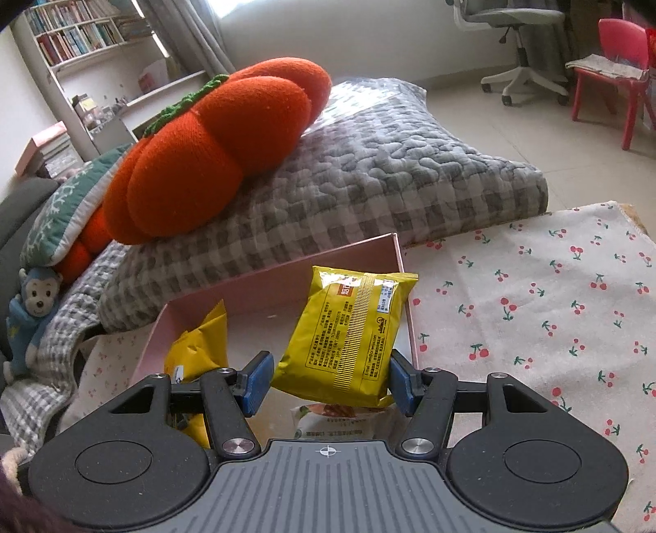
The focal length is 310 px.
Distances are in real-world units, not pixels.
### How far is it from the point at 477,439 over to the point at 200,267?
33.7 cm

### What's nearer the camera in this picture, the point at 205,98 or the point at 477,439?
the point at 477,439

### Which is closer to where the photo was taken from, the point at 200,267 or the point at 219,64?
the point at 200,267

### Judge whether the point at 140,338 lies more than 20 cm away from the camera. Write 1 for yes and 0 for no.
1

